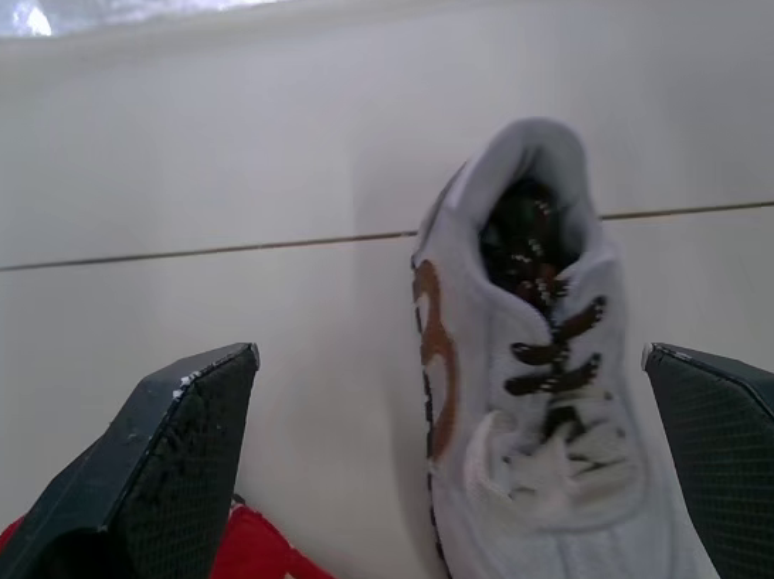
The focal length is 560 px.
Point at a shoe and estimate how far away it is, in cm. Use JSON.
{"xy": [563, 547], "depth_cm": 16.4}
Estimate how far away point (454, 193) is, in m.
0.172
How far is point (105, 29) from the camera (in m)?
0.249
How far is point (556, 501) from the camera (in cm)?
16.2
